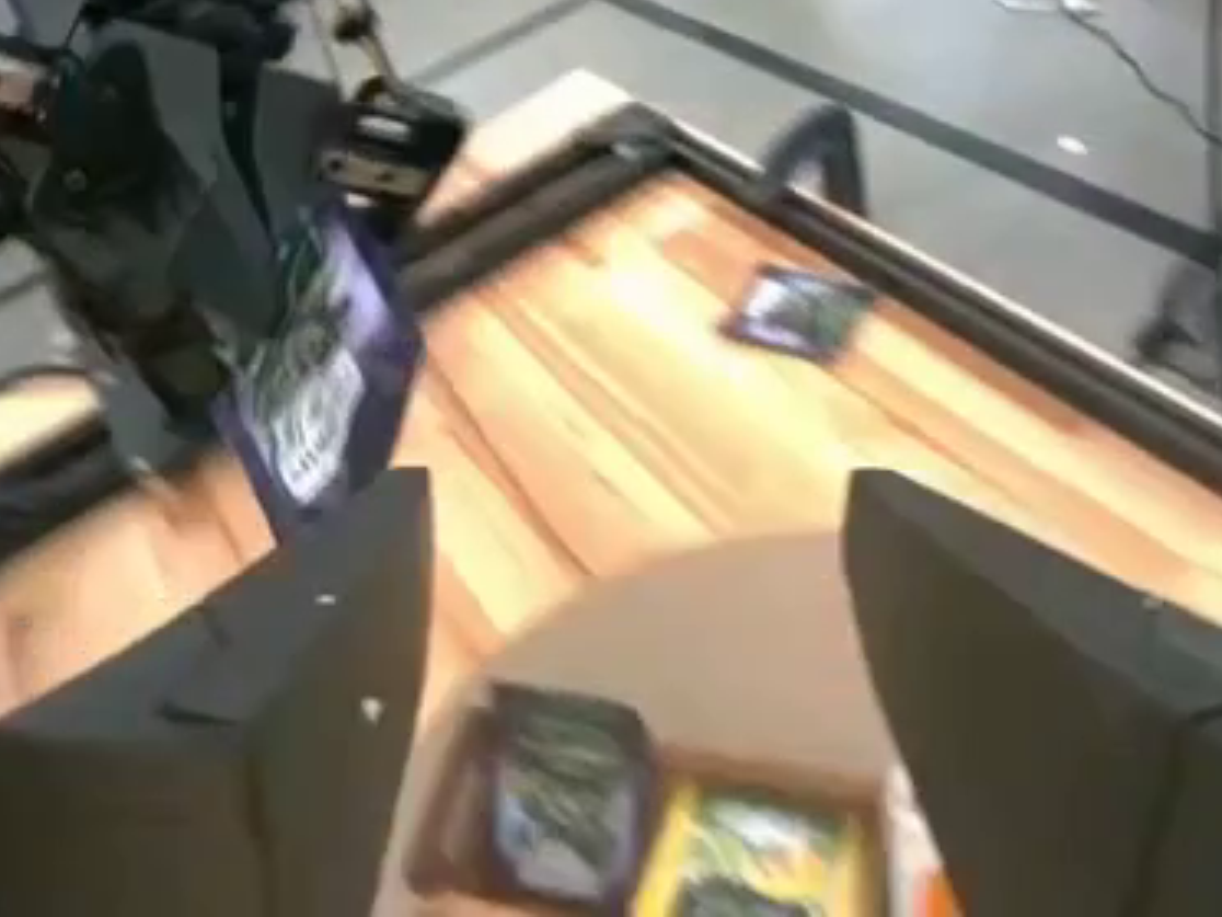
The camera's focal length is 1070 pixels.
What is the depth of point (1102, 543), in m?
0.470
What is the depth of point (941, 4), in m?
2.524
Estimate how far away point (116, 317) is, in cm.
62.3
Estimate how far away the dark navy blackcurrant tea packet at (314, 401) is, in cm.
21.9
